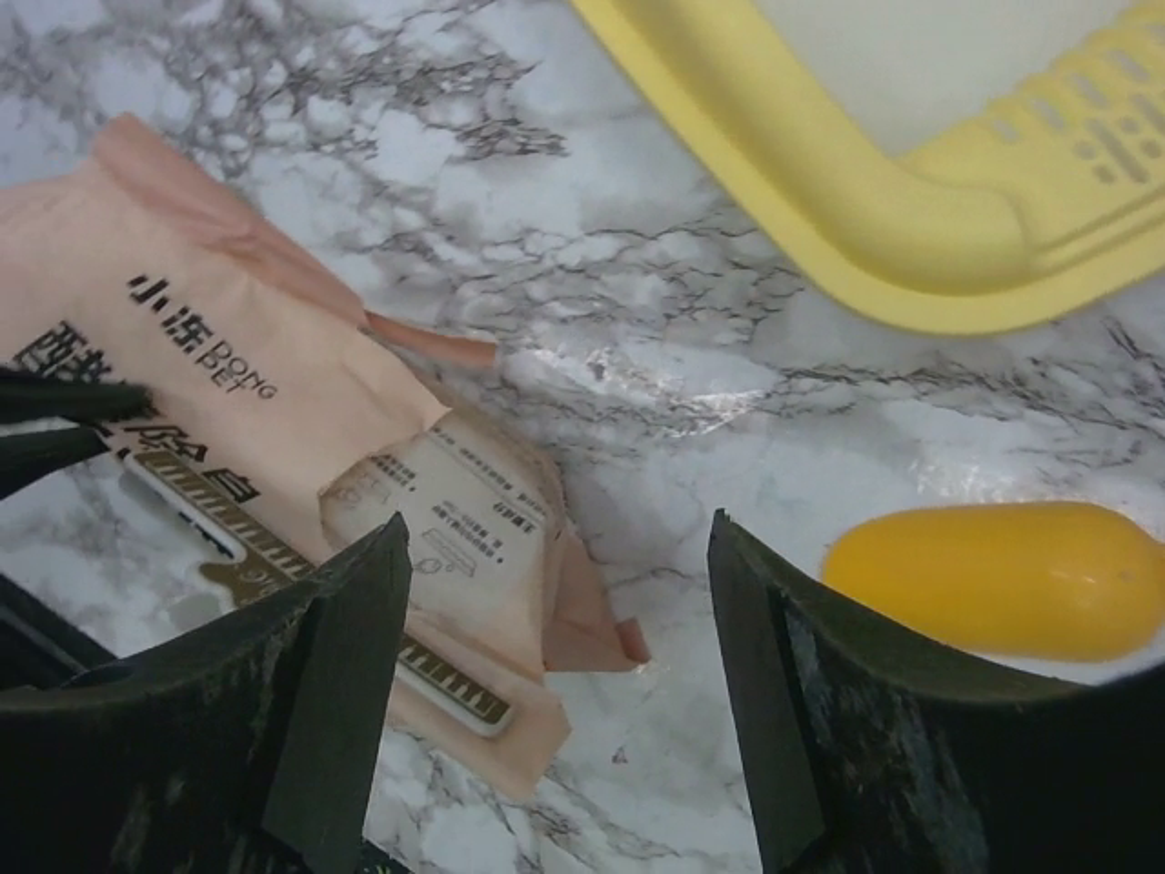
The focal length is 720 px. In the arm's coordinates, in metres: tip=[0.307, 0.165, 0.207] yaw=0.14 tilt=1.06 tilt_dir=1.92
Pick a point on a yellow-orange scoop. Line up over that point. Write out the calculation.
Yellow-orange scoop: at (1058, 581)
Spot straight below the gripper: (722, 540)
Error right in the image ≈ 0.122 m
Error up in the image ≈ -0.017 m
Image right, in the arm's axes = (cos(yaw), sin(yaw)) = (cos(0.14), sin(0.14)) = (0.990, 0.140)
Image up, in the arm's axes = (-sin(yaw), cos(yaw)) = (-0.140, 0.990)
Move = error right × image right + error up × image up = 0.122 × (0.990, 0.140) + (-0.017) × (-0.140, 0.990) = (0.123, 0.000) m
Target = tip + move = (0.307, 0.165) + (0.123, 0.000) = (0.430, 0.165) m
Distance to move = √(0.123² + 0.000²) = 0.123 m
Already lined up (within 0.02 m)? 0.123 ≥ 0.02, so no
